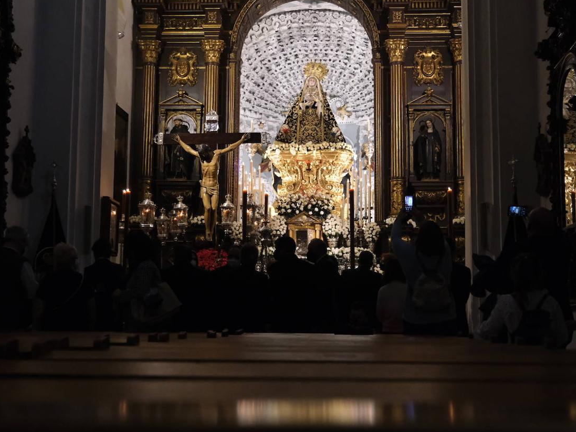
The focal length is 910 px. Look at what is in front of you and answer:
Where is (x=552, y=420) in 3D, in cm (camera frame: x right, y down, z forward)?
(27, 21, 93)

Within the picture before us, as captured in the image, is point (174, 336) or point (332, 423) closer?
point (332, 423)

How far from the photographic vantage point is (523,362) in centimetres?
212

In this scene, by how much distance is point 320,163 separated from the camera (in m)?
18.4

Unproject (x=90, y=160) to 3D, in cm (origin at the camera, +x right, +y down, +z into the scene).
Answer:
(-235, -66, 1089)

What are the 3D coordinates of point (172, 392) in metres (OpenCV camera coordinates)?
(-0.16, 0.25, 1.27)

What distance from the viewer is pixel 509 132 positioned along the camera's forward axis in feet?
32.0

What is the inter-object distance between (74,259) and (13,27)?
467 cm

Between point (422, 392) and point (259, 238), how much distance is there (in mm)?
12780

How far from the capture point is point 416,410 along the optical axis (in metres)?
1.02

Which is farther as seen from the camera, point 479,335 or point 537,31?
point 537,31

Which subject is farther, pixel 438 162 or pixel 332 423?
pixel 438 162

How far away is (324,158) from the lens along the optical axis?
18.4 metres

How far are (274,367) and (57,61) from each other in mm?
9467

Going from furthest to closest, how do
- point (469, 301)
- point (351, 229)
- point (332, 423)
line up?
1. point (469, 301)
2. point (351, 229)
3. point (332, 423)

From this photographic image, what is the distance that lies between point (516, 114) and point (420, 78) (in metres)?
8.39

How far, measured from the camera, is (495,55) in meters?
9.94

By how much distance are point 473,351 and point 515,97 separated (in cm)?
748

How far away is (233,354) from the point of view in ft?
8.08

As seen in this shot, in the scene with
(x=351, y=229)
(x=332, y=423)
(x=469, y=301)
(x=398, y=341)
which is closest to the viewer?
(x=332, y=423)

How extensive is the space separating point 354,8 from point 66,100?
377 inches

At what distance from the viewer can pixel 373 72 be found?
19.6 meters

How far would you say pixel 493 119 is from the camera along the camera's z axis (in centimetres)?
991
